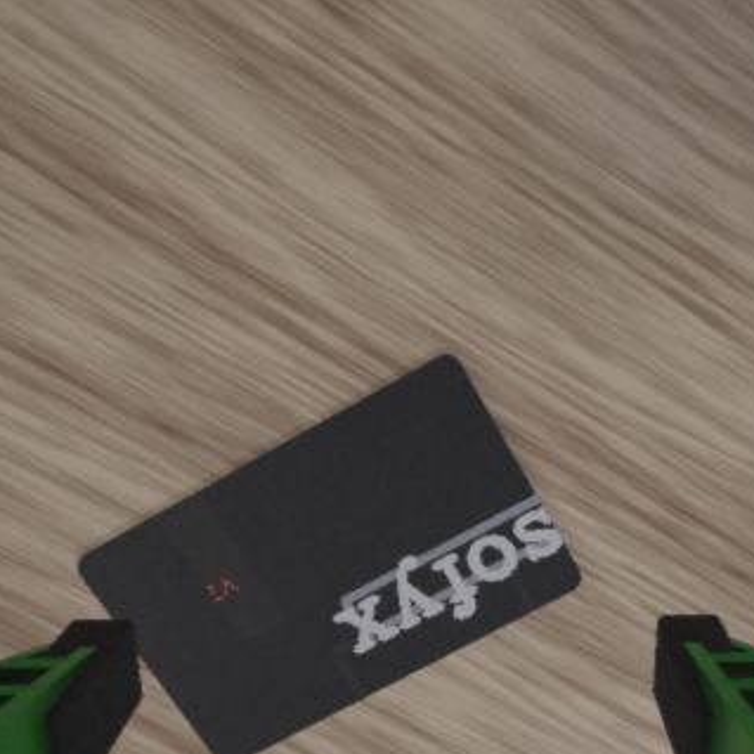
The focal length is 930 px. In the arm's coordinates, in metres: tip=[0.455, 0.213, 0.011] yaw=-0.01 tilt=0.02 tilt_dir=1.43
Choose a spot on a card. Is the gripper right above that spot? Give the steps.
Card: at (334, 563)
Going straight down, the gripper lands at: (421, 503)
Gap right in the picture: about -0.018 m
Gap up in the picture: about -0.012 m
Picture right, in the arm's axes = (cos(yaw), sin(yaw)) = (cos(-0.01), sin(-0.01)) = (1.000, -0.010)
Picture up, in the arm's axes = (-sin(yaw), cos(yaw)) = (0.010, 1.000)
Move = gap right * picture right + gap up * picture up = -0.018 * (1.000, -0.010) + (-0.012) * (0.010, 1.000) = (-0.018, -0.012) m
Target = tip + move = (0.455, 0.213) + (-0.018, -0.012) = (0.437, 0.201) m
Distance to move = sqrt((-0.018)^2 + (-0.012)^2) = 0.022 m
Lined up (within 0.02 m)? 0.022 >= 0.02, so no
